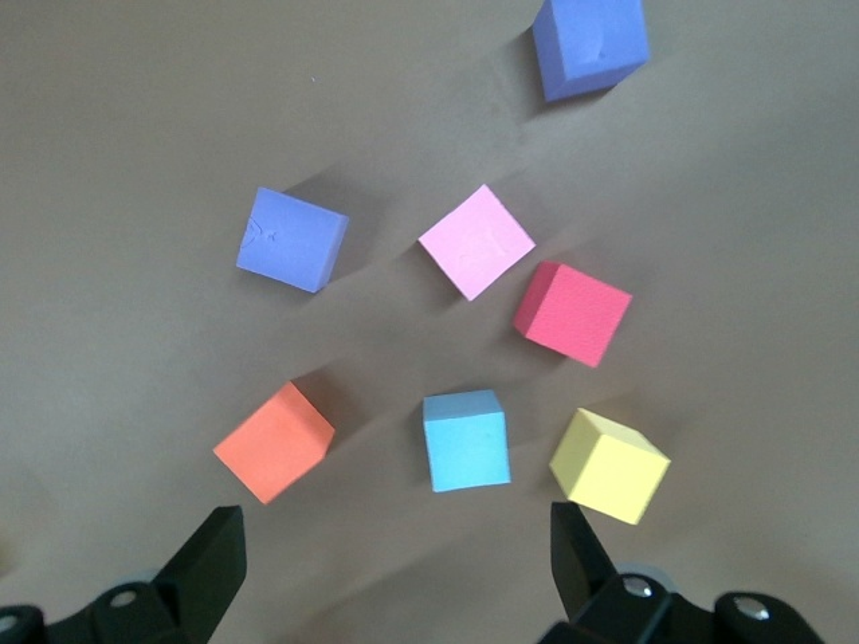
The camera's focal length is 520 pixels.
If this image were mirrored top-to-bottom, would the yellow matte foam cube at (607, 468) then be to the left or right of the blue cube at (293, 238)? right
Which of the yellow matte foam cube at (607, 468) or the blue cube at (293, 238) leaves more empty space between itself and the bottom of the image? the blue cube
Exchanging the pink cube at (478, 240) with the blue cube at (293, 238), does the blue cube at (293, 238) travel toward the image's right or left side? right
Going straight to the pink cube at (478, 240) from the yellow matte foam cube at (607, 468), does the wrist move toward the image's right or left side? left
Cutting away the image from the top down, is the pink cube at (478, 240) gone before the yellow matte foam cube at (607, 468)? yes
